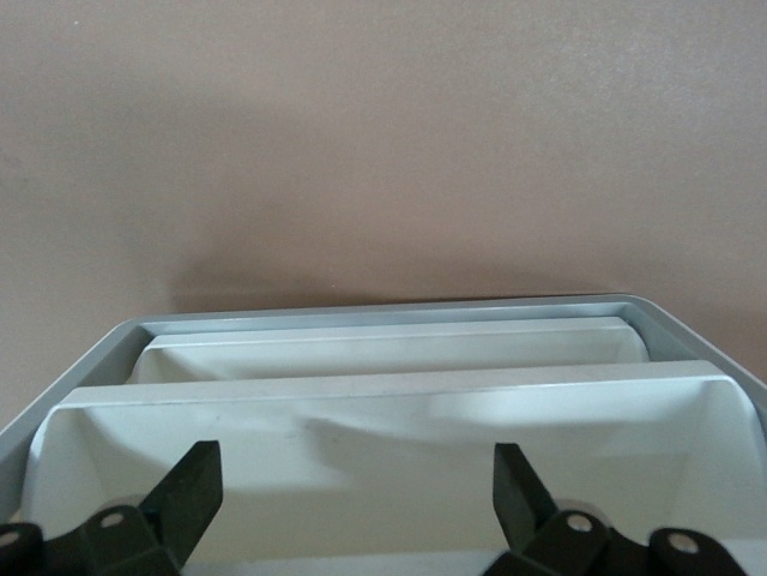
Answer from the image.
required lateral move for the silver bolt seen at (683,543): right
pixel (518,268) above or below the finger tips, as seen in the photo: above
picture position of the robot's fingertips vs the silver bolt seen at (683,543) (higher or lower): higher
